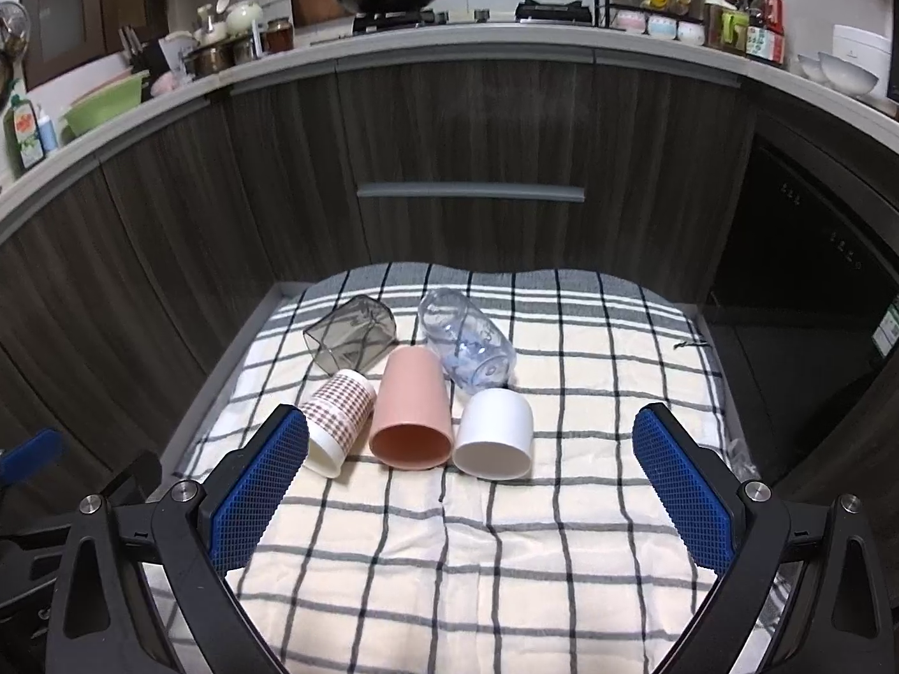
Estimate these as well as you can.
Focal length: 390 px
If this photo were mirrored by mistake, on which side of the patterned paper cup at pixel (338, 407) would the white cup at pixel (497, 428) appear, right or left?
Left.
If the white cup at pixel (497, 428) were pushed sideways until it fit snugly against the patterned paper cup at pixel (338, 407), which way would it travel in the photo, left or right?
Left.
